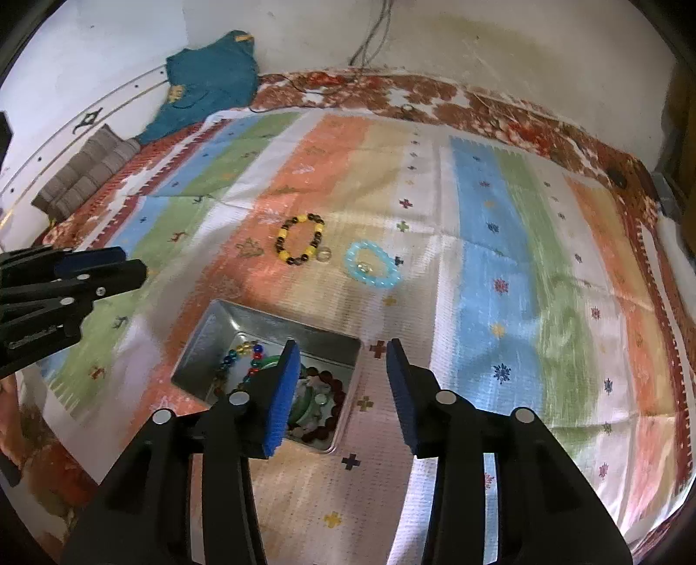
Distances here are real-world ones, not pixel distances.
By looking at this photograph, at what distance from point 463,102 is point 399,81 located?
0.226m

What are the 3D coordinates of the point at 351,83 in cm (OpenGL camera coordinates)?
(1.4, 68.7, -72.5)

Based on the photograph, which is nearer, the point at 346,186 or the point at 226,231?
the point at 226,231

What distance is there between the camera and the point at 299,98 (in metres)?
0.687

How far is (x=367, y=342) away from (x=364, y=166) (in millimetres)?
327

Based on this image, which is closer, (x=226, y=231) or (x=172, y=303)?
(x=172, y=303)

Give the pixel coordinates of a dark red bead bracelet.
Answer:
(331, 391)

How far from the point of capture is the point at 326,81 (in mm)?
737

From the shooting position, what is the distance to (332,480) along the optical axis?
18.3 cm

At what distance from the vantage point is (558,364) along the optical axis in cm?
23.9

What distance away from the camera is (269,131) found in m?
0.551

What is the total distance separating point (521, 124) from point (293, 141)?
2.232 feet

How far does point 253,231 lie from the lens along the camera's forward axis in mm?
360

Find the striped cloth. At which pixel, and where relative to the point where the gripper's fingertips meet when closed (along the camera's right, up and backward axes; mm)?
(500, 283), offset (195, 38, -173)

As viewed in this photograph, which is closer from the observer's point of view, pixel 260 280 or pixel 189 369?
pixel 189 369

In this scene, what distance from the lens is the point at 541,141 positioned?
55.5 centimetres

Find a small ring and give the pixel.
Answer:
[363, 266]

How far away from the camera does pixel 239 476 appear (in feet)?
0.156

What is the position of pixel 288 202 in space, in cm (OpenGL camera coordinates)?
(-9.0, 12.7, -39.3)

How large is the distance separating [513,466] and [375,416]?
0.184 meters
